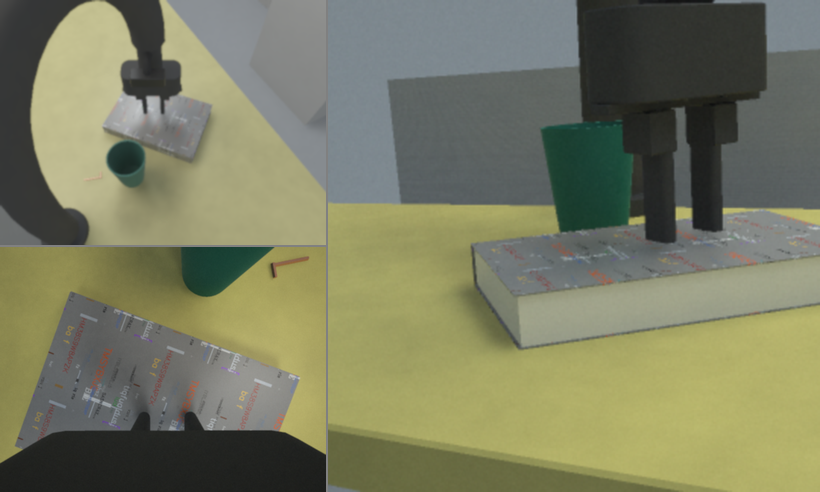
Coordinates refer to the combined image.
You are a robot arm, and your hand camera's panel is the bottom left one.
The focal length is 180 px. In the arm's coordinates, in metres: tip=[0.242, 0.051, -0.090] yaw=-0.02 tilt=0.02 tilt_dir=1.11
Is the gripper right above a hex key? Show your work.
Hex key: pixel (286, 262)
Spot straight below the gripper: (167, 422)
Error right in the picture ≈ 0.126 m
Error up in the picture ≈ 0.161 m
Picture right, in the arm's axes = (cos(yaw), sin(yaw)) = (cos(-0.02), sin(-0.02)) = (1.000, -0.020)
Picture up, in the arm's axes = (-sin(yaw), cos(yaw)) = (0.020, 1.000)
Move = error right × picture right + error up × picture up = 0.126 × (1.000, -0.020) + 0.161 × (0.020, 1.000) = (0.129, 0.158) m
New position = tip + move = (0.242, 0.051) + (0.129, 0.158) = (0.371, 0.209) m
Distance to move = √(0.129² + 0.158²) = 0.204 m
Lined up (within 0.02 m)? 0.204 ≥ 0.02, so no
